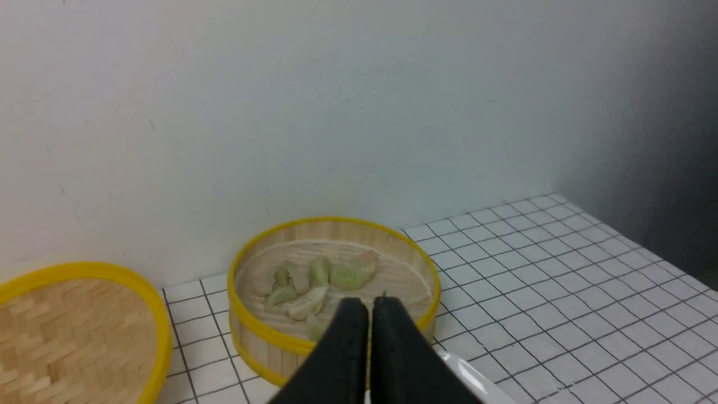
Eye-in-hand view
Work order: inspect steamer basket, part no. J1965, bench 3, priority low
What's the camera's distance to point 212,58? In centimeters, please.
53.8 centimeters.
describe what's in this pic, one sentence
A dark gripper points at a round, yellow-rimmed basket holding several small pale-green and whitish items, on a white surface with a black grid next to a plain wall, with part of a woven tray at the left.
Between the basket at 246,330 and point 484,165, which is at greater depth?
Point 484,165.
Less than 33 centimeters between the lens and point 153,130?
Nope.
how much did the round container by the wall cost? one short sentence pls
The photo doesn't show what it cost, so I can't tell.
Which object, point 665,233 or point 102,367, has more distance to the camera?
Point 665,233.
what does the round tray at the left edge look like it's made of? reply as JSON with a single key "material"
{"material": "woven bamboo or similar plant fibre"}
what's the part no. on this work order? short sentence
The part number is J1965.
